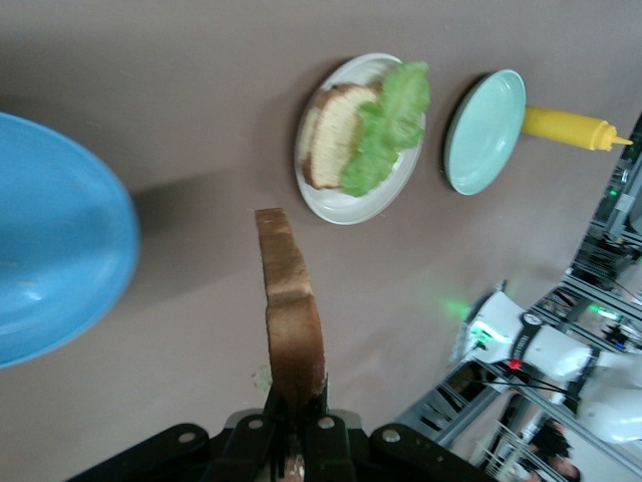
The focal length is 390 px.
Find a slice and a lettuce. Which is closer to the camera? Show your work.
Slice: pixel (331, 136), depth ≈ 39.6 cm
Lettuce: pixel (391, 131), depth ≈ 43.7 cm
Depths: 39.6 < 43.7
Answer: slice
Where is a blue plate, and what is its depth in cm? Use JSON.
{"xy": [487, 123], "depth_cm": 65.1}
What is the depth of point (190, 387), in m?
0.487
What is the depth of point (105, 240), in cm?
32.9
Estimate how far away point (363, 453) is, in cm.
10.9
